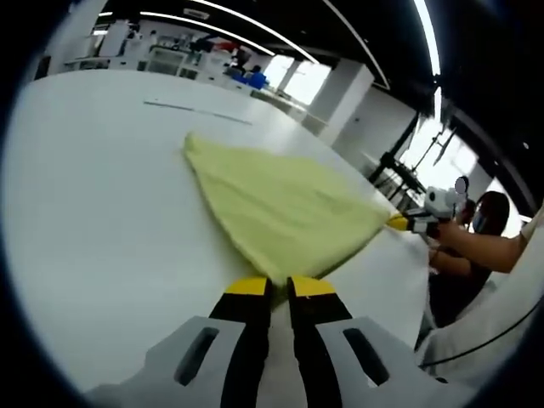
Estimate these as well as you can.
**Question:** At what distance from the camera does the template lines at (199, 111) appear?
1) 0.345 metres
2) 0.624 metres
**Answer:** 1

**Question:** Not the pixel distance, the real one: how far is the yellow garment at (285, 208) from the template lines at (199, 111)?
1) 0.147 metres
2) 0.316 metres
**Answer:** 2

**Question:** How far off is the spot at pixel (299, 102) from whoever took this picture?
1) 4.744 metres
2) 22.407 metres
3) 2.183 metres
4) 10.310 metres
**Answer:** 1

**Question:** Let me know the depth of the spot at pixel (377, 96).
1) 2.698 metres
2) 3.819 metres
**Answer:** 2

**Question:** Compute the norm of the vector from the spot at pixel (206, 178) to the spot at pixel (377, 96).
1) 2.505 metres
2) 1.164 metres
3) 11.599 metres
4) 5.390 metres
**Answer:** 4

**Question:** Can you estimate how far the spot at pixel (299, 102) is from the spot at pixel (205, 259)?
1) 5.515 metres
2) 21.670 metres
3) 13.733 metres
4) 8.703 metres
**Answer:** 1

**Question:** Say which is more distant from the camera: the spot at pixel (261, 87) or the yellow garment at (285, 208).
1) the yellow garment at (285, 208)
2) the spot at pixel (261, 87)
**Answer:** 2

